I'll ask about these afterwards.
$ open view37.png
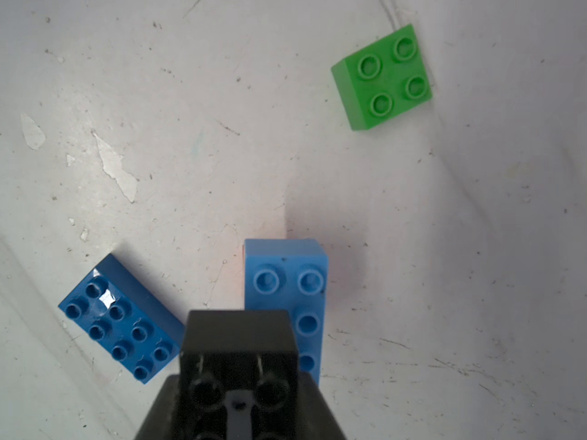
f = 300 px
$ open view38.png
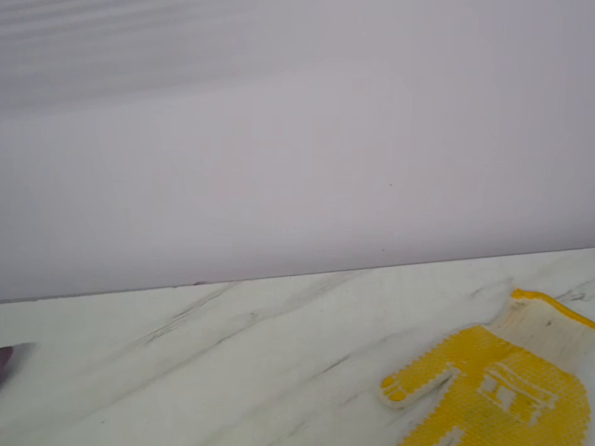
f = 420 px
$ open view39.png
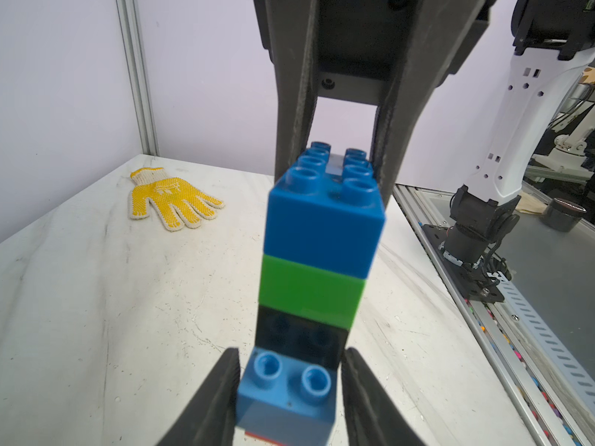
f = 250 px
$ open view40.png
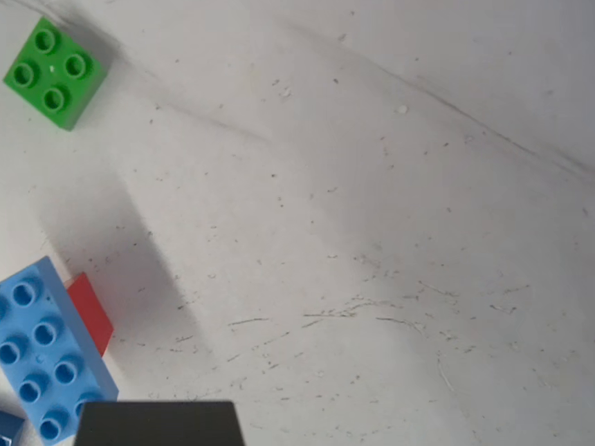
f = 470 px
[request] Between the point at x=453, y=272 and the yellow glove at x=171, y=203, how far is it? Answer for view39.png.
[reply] roughly 564 millimeters
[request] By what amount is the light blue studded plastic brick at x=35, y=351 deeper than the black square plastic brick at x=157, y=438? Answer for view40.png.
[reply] roughly 77 millimeters
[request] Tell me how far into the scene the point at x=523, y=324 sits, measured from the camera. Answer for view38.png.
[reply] roughly 354 millimeters
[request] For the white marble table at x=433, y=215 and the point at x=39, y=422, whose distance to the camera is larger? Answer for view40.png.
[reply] the white marble table at x=433, y=215
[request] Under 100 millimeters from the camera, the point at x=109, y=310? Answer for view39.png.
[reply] no
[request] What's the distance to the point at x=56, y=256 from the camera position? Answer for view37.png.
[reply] roughly 154 millimeters
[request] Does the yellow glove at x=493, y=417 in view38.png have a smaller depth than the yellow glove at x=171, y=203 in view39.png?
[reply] yes
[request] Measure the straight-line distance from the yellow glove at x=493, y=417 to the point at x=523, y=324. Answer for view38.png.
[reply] roughly 92 millimeters
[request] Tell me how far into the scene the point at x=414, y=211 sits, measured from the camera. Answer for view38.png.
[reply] roughly 449 millimeters
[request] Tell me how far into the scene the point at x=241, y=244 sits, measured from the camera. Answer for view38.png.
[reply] roughly 484 millimeters
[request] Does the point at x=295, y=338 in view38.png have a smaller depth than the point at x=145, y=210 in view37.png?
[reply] no
